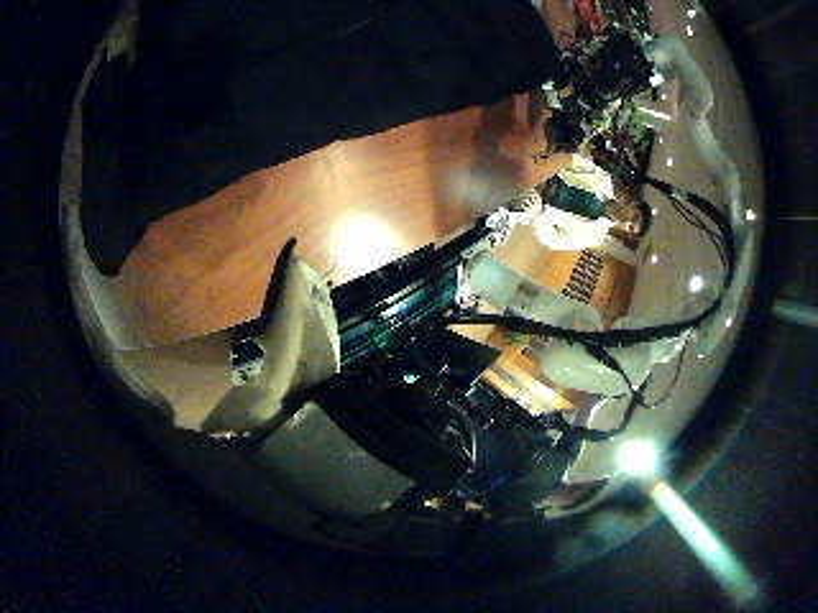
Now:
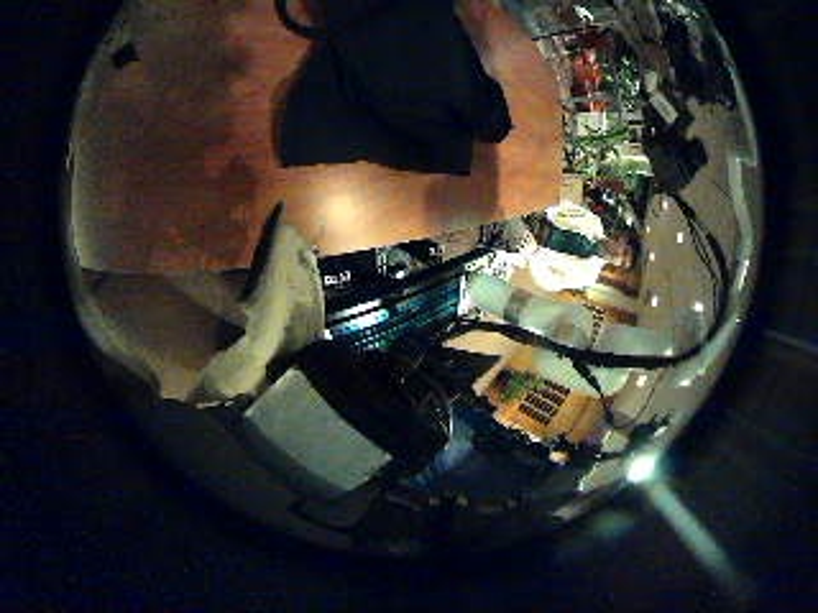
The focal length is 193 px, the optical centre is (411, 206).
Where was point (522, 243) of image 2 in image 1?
[527, 202]
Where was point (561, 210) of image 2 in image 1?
[569, 167]
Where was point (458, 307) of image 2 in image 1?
[457, 295]
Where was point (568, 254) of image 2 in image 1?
[575, 213]
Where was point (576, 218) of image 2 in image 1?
[585, 175]
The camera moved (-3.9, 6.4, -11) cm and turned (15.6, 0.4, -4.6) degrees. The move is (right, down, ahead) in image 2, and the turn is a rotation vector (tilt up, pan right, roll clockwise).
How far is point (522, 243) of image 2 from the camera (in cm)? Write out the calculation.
Match in image 1: (527, 202)
Lens distortion: too large to triangulate
Depth ~ 95.3 cm
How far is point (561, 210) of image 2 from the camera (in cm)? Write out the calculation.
Match in image 1: (569, 167)
Lens distortion: too large to triangulate
Depth ~ 107.3 cm
